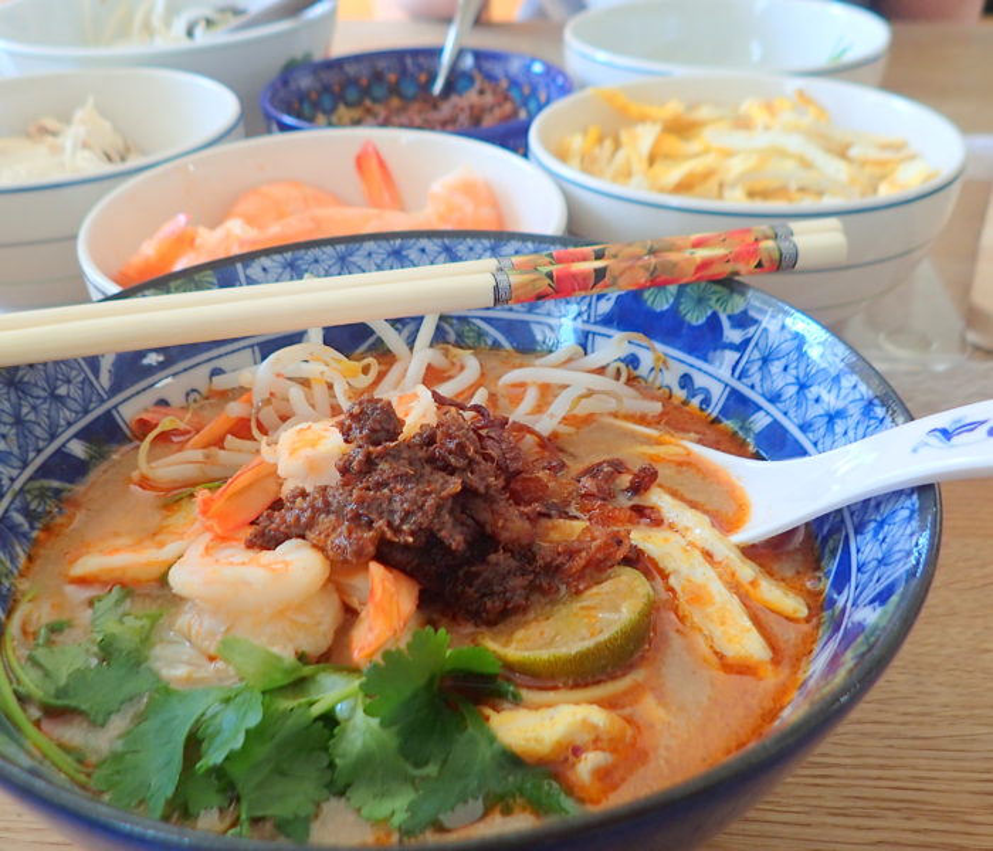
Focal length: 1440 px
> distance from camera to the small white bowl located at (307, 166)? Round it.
The depth is 43 cm.
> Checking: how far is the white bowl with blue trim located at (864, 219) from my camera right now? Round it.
Estimated at 37 cm.
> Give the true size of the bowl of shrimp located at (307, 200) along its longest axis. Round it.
That's around 13 cm.
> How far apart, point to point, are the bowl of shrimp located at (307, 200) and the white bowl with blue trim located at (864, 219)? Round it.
My estimate is 16 cm.
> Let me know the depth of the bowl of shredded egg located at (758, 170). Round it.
It's about 41 cm away.
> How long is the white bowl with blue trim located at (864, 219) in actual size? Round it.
I'd say 12 cm.
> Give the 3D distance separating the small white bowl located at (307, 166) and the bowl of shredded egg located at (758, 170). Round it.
approx 13 cm
